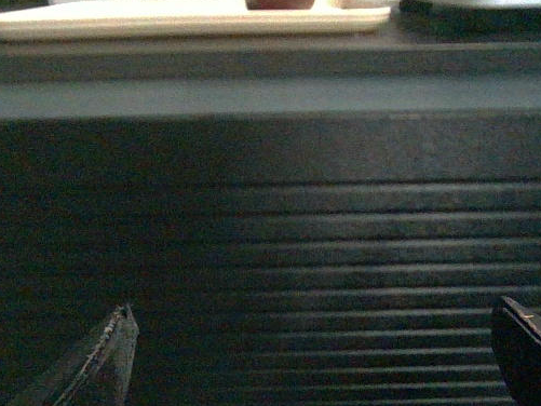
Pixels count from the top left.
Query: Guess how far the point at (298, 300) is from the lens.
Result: 0.332 m.
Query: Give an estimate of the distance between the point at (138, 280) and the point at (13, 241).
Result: 0.092 m.
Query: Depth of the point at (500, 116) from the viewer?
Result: 0.269 m.
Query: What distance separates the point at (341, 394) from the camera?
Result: 0.374 m.
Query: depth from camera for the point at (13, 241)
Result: 0.310 m.
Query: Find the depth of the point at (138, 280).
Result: 0.323 m.
